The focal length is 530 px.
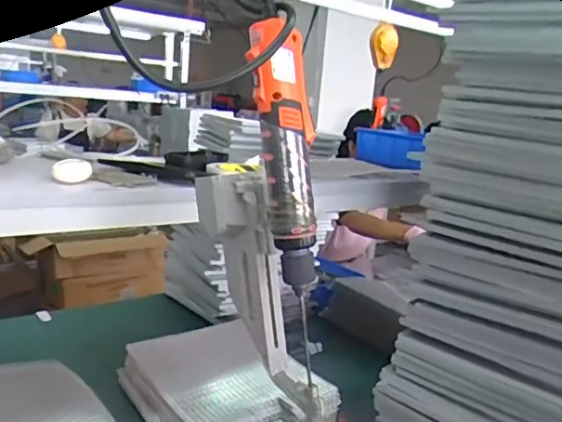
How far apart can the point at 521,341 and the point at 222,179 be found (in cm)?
46.8

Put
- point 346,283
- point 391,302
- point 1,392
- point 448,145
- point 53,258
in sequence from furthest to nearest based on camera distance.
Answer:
point 53,258 > point 346,283 > point 391,302 > point 1,392 > point 448,145

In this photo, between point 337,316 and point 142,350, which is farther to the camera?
point 337,316

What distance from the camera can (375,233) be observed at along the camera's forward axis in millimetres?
1768

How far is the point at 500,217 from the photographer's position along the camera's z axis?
69.6 cm

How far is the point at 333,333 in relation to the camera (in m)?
1.389

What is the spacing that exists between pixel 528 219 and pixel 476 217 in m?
0.072

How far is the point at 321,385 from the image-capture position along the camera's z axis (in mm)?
972

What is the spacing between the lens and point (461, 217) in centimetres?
73.8

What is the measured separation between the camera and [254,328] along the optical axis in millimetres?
488

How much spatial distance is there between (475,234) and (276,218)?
39.8 centimetres

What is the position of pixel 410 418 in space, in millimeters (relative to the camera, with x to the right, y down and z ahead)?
(196, 316, 812)

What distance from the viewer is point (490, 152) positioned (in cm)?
68.4

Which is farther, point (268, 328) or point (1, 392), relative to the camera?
point (1, 392)

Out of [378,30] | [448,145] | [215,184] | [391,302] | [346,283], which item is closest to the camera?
[215,184]

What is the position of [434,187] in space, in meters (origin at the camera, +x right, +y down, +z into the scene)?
(0.225, -0.035, 0.784)

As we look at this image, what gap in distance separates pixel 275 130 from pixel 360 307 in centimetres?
93.9

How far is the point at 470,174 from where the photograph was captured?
71.6cm

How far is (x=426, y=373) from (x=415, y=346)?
0.135 feet

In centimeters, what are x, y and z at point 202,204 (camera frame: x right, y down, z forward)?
(-7.4, -0.7, 49.9)

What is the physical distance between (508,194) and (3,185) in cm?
63.0

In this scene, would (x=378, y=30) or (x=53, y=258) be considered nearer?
(x=378, y=30)

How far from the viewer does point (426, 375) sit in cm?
79.4
